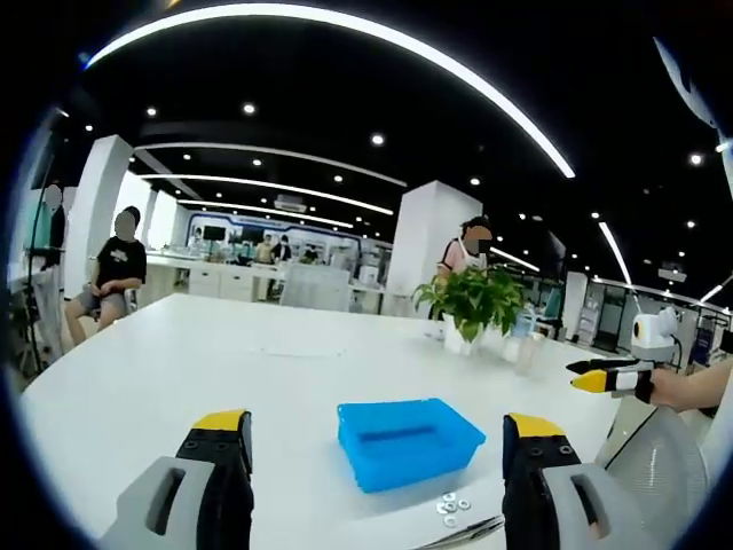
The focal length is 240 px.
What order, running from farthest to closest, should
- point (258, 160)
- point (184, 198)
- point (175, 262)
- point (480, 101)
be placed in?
1. point (184, 198)
2. point (258, 160)
3. point (175, 262)
4. point (480, 101)

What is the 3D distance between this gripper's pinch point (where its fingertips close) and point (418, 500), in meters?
0.190

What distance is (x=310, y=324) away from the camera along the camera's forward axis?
2.839ft

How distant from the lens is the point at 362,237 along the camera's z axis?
5.174 m

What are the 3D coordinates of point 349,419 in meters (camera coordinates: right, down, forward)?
(-0.040, 0.165, 0.298)

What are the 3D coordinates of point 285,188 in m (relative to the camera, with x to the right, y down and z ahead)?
(-1.863, -2.189, 4.206)

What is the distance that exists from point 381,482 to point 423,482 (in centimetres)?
6.1

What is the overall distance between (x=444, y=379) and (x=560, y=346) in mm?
1178

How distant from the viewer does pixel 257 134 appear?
241.9 centimetres

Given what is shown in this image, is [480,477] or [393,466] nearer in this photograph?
[393,466]

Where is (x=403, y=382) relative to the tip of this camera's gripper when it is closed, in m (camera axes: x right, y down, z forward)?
(0.052, 0.132, 0.410)

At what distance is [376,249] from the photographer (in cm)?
516.6

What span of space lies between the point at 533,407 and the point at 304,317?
85.6 centimetres

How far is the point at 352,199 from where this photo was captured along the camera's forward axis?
461.4cm

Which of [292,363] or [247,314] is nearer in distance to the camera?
[292,363]

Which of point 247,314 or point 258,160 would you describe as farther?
point 258,160

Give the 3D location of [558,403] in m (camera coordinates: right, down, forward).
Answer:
(0.460, 0.271, 0.451)

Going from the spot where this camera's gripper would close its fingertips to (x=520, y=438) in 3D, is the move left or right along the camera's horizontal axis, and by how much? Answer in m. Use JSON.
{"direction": "right", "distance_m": 0.056}

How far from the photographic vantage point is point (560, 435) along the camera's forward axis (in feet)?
0.226

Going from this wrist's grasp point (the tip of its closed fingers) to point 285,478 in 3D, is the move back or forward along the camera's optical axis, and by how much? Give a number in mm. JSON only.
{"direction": "forward", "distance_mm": 82}

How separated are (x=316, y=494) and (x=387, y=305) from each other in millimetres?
3345

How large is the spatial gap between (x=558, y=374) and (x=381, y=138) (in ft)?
9.562

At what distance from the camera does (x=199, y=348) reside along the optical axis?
0.438m

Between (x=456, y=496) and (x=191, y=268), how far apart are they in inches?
112.14

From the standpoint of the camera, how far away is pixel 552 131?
127.0cm

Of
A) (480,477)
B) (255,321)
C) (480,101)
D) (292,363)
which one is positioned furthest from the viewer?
(480,101)

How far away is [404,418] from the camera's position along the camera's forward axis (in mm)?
332
